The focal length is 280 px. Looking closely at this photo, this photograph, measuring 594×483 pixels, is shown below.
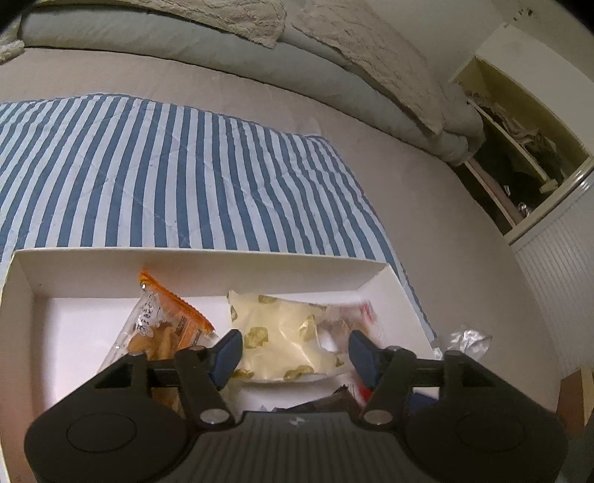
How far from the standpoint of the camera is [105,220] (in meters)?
0.193

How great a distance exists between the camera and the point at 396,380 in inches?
3.03

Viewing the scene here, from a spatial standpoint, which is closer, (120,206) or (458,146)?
(120,206)

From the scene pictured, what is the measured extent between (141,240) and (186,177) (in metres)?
0.102

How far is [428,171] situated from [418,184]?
8.85 inches

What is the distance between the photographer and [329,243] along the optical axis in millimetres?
319

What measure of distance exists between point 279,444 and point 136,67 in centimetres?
64.1

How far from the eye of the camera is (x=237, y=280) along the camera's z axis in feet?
0.684

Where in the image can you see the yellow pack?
[286,342]

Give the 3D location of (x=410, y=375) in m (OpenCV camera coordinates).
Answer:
(0.037, 0.034, 0.080)

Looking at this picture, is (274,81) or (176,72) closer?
(176,72)

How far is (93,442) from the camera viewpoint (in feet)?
0.133

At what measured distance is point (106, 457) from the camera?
0.038 metres

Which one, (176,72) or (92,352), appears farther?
(176,72)

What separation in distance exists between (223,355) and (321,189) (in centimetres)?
30.0

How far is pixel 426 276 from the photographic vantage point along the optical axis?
44.3 cm

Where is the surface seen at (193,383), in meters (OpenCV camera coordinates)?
(-0.031, 0.035, 0.075)

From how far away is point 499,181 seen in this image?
103.5cm
